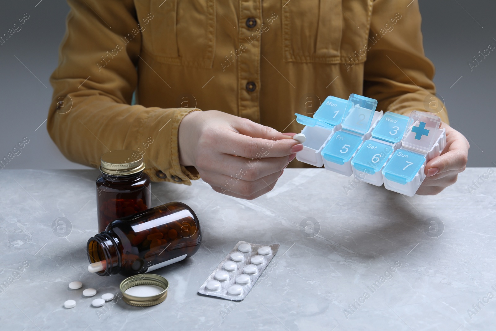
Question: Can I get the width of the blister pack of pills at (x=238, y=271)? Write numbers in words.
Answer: Four centimetres

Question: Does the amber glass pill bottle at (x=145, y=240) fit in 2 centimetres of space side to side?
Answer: No

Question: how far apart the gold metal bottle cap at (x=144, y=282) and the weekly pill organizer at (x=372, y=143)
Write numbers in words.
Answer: Twenty-five centimetres

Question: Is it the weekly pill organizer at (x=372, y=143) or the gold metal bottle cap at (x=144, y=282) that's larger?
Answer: The weekly pill organizer

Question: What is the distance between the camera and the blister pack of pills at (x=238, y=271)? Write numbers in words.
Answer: Sixty-four centimetres

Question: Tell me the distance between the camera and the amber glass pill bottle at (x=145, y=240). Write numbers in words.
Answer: Sixty-two centimetres

